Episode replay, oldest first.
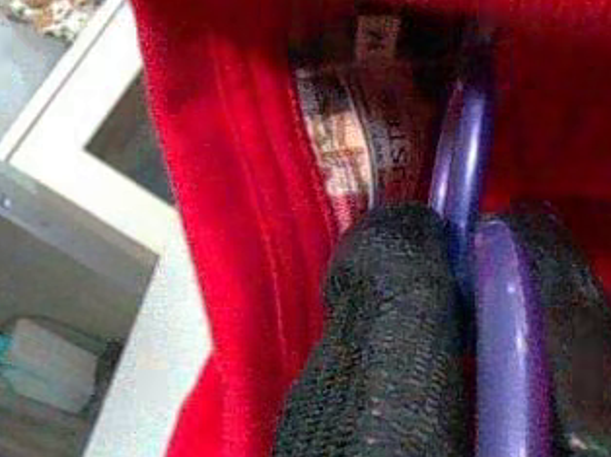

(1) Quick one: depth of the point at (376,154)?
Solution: 126 mm
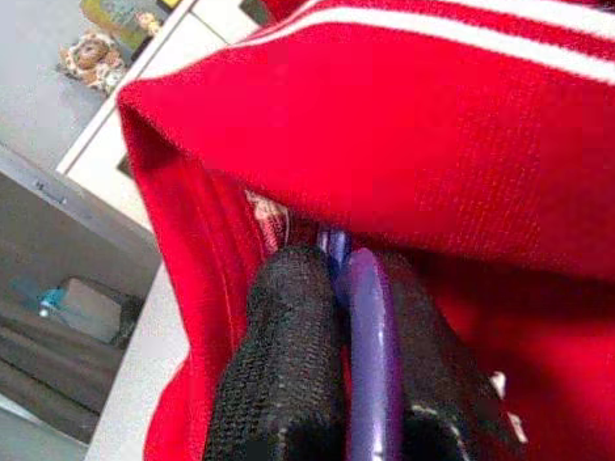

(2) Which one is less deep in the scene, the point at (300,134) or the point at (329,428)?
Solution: the point at (329,428)
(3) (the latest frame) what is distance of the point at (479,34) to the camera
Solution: 73 mm
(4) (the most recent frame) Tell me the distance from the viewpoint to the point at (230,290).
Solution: 116 mm
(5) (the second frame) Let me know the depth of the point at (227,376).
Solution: 65 mm
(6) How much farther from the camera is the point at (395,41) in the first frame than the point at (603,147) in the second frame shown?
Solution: 49 mm
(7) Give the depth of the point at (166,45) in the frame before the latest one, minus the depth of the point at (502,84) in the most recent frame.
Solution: 51 mm
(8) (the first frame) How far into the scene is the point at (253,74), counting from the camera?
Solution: 125 mm
